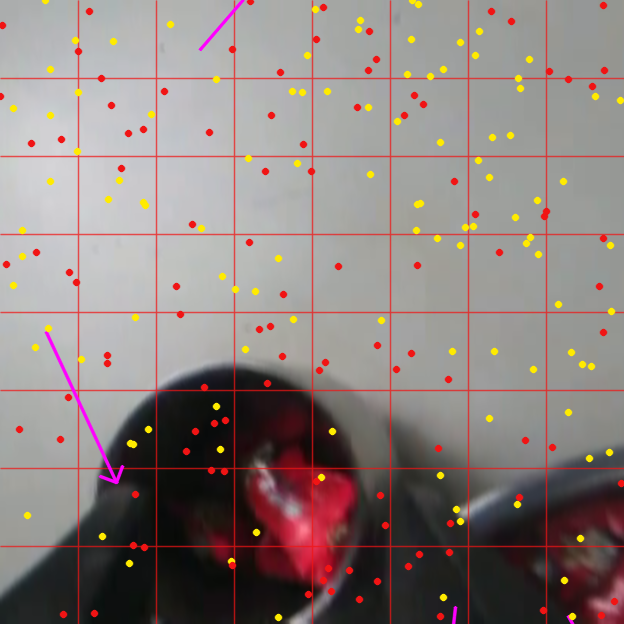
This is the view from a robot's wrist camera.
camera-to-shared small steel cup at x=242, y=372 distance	18 cm
